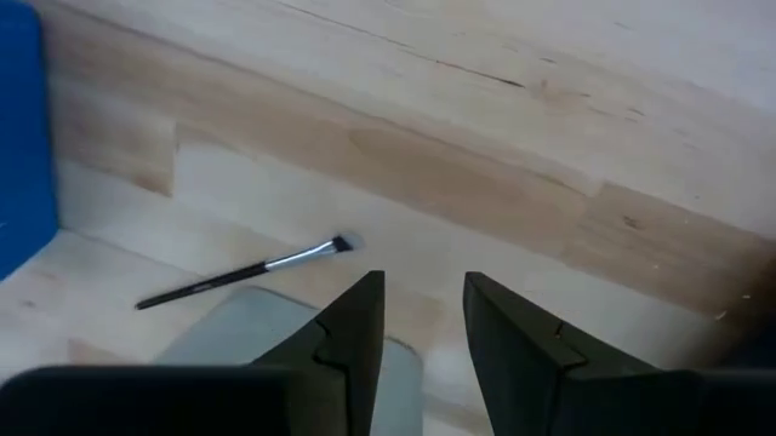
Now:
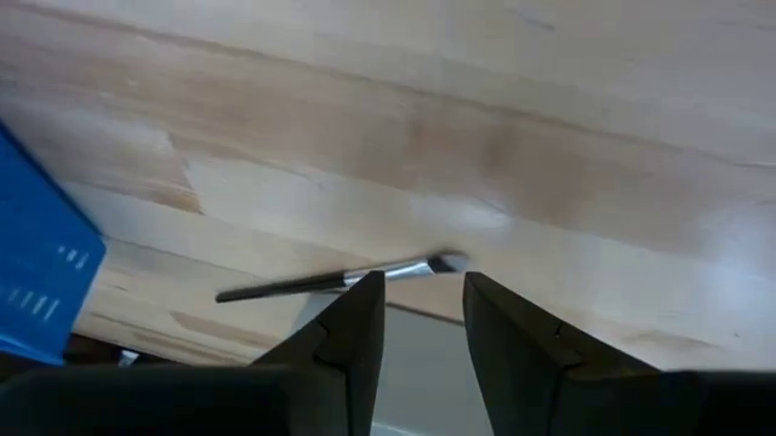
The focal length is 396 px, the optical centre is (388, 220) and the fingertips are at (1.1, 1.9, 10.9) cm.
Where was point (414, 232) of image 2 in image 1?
[327, 215]
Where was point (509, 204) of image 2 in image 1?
[402, 194]
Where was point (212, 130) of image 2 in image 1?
[210, 121]
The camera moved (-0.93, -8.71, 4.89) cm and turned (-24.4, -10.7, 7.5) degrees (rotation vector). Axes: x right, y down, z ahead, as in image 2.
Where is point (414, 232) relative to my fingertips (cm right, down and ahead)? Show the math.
Same point in image 1: (327, 215)
Lens distortion: small
Corrected for the turn = (327, 215) rotated by (24.4, 10.7, -7.5) degrees = (388, 40)
Disparity in y = 40 - 232 = -192 px
Pixels from centre = 40 - 220 = -180 px
Depth = (focal length × move down - pixels from centre × move ahead) / disparity = (396 × (-8.71) - (-180) × 4.89) / (-192) = (-3449.16 - (-880.2)) / (-192) = -2568.96 / (-192) = 13.4 cm
Right of the camera = (x - centre x) × depth / focal length = (414 - 388) × 13.4 / 396 = 0.9 cm
Down from the camera = (y - centre y) × depth / focal length = (232 - 220) × 13.4 / 396 = 0.4 cm
From the fingertips = (right, down, depth) - fingertips = (0.9, 0.4, 13.4) - (1.1, 1.9, 10.9) = (-0.2, -1.5, 2.5) cm
Is that point where the fingertips would close? no
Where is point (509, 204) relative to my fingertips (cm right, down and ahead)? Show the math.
Same point in image 1: (402, 194)
Lens distortion: small
Corrected for the turn = (402, 194) rotated by (24.4, 10.7, -7.5) degrees = (469, -3)
Disparity in y = -3 - 204 = -207 px
Pixels from centre = -3 - 220 = -223 px
Depth = (focal length × move down - pixels from centre × move ahead) / disparity = (396 × (-8.71) - (-223) × 4.89) / (-207) = (-3449.16 - (-1090.47)) / (-207) = -2358.69 / (-207) = 11.4 cm
Right of the camera = (x - centre x) × depth / focal length = (509 - 388) × 11.4 / 396 = 3.5 cm
Down from the camera = (y - centre y) × depth / focal length = (204 - 220) × 11.4 / 396 = -0.5 cm
From the fingertips = (right, down, depth) - fingertips = (3.5, -0.5, 11.4) - (1.1, 1.9, 10.9) = (2.4, -2.4, 0.5) cm
Is that point where the fingertips would close? no
